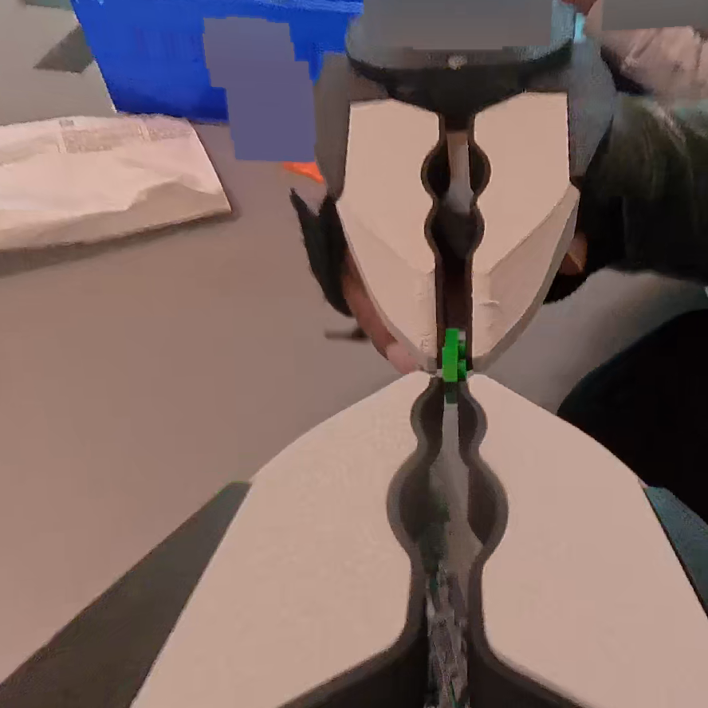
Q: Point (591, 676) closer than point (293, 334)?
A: Yep.
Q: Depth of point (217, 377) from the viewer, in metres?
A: 0.405
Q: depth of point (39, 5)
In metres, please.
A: 0.870
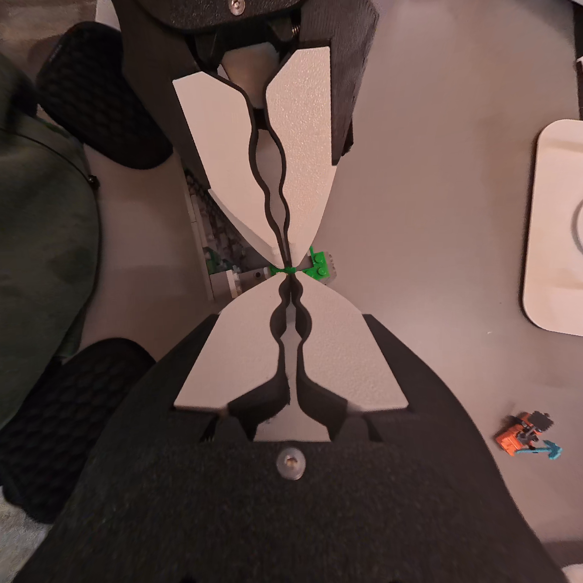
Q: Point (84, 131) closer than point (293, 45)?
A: Nope.
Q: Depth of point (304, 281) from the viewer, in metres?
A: 0.117
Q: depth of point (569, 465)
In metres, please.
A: 0.240
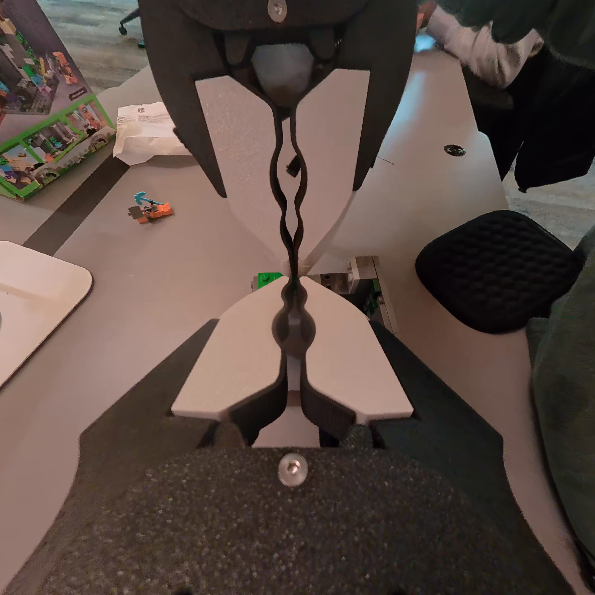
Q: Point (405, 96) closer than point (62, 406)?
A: Nope.
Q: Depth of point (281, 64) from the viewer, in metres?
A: 0.103
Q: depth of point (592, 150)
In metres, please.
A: 0.723
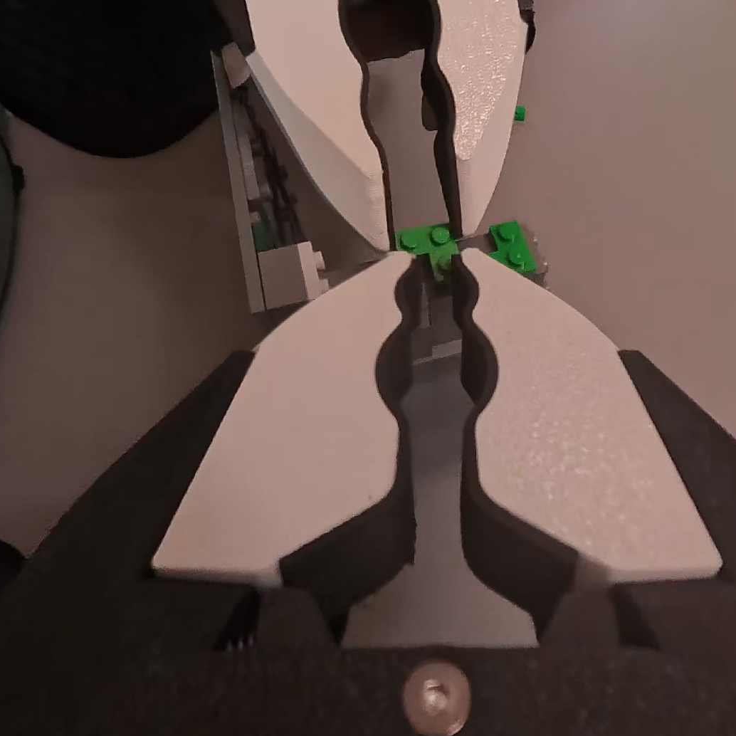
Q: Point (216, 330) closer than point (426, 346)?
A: Nope.
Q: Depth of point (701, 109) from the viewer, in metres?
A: 0.288
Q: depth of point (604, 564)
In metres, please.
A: 0.064
